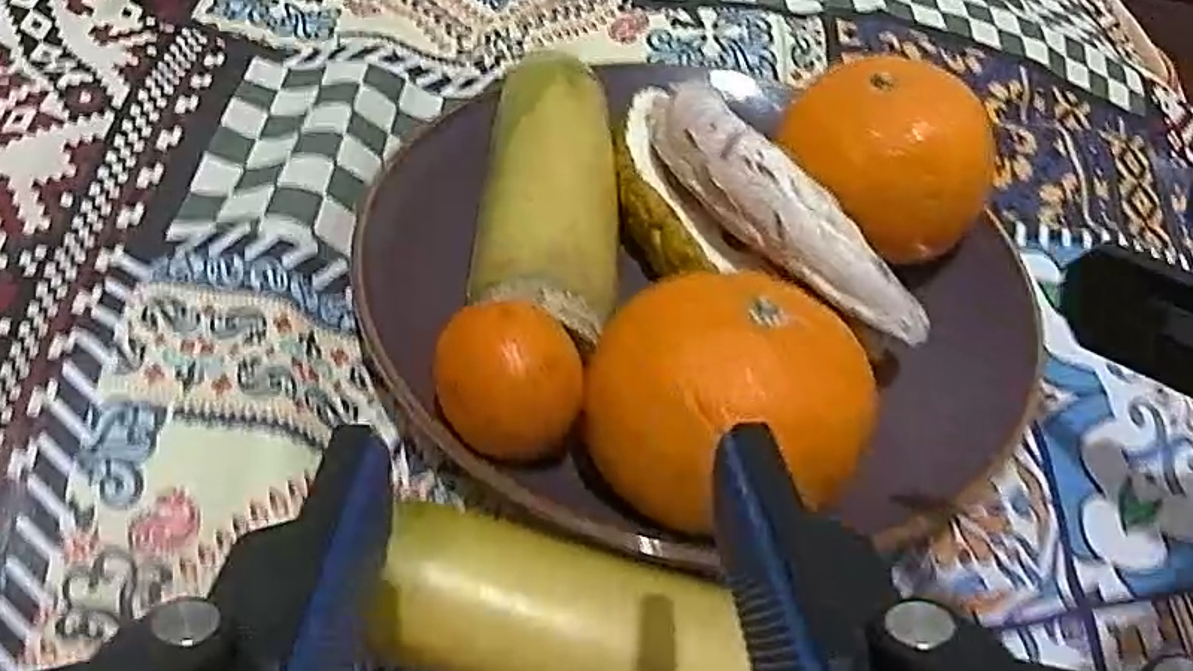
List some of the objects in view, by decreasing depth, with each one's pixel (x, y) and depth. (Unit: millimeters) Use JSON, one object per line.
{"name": "orange fruit", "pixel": [904, 146], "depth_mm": 242}
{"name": "yellow-green cylindrical vegetable", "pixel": [548, 227], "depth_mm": 224}
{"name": "peeled white banana", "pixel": [750, 187], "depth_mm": 223}
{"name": "brown plate", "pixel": [953, 409], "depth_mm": 223}
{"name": "orange fruit", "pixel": [509, 380], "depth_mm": 183}
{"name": "orange fruit", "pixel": [688, 360], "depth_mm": 177}

